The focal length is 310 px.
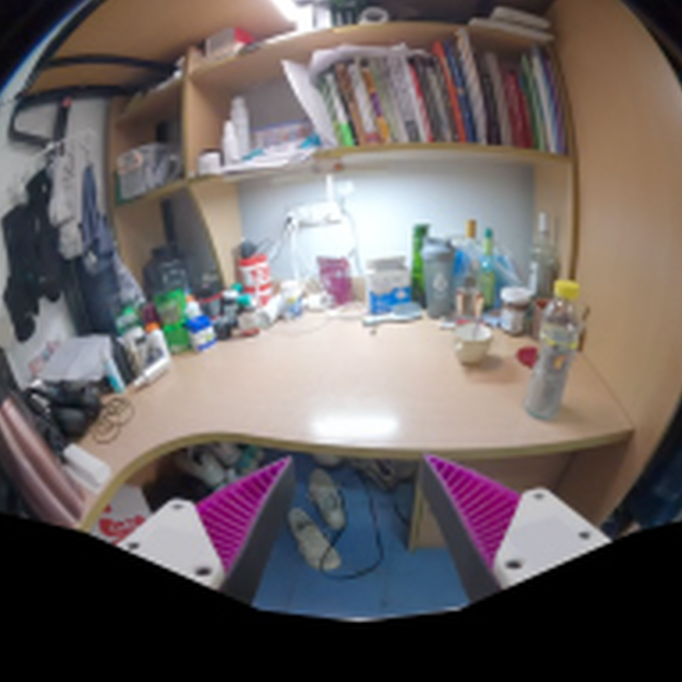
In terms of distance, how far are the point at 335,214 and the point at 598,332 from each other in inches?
35.48

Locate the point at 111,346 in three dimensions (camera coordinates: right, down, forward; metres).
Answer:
(-0.606, 0.015, 0.648)

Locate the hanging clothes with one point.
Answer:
(26, 257)

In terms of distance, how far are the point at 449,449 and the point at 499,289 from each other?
1.994 ft

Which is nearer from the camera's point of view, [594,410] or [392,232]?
[594,410]

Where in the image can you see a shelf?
(371, 158)

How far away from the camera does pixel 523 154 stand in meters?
0.53

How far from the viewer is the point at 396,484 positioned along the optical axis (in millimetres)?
1210

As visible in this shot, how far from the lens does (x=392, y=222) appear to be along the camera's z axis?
1.01 metres

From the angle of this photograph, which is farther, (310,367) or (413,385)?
(310,367)

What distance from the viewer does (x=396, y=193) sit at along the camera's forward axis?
0.96m

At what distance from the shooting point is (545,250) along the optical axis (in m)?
0.68

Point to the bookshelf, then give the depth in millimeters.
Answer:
[417, 94], 545 millimeters

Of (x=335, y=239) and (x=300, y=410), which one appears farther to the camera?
(x=335, y=239)

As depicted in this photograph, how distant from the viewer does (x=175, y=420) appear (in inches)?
21.20

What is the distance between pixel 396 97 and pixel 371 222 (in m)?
0.49

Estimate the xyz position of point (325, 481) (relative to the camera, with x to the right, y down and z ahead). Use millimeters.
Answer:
(-75, 600, 1236)

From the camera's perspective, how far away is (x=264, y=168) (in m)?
0.61

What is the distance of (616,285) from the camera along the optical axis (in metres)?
0.44

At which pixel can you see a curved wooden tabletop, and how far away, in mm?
(317, 388), 606 mm

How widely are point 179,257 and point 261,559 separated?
1.07 m
